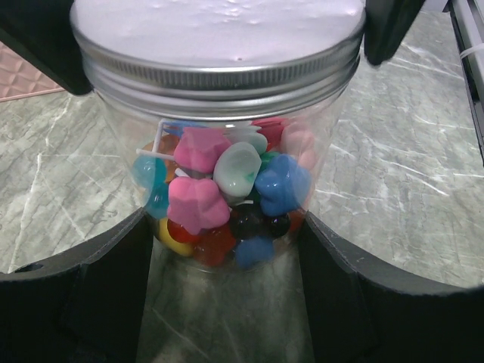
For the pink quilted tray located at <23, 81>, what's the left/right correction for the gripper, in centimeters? I'd say 15.6 centimeters left.
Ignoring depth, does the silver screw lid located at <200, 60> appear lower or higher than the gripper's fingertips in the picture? In the picture, the silver screw lid located at <200, 60> appears higher than the gripper's fingertips.
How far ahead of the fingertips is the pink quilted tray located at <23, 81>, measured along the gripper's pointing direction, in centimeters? Approx. 11.1 centimeters.
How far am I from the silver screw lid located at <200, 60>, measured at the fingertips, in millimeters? Close to 99 millimeters.
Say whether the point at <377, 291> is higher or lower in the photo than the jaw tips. In the photo, the point at <377, 291> appears lower than the jaw tips.
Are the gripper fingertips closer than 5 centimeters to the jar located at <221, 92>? Nope
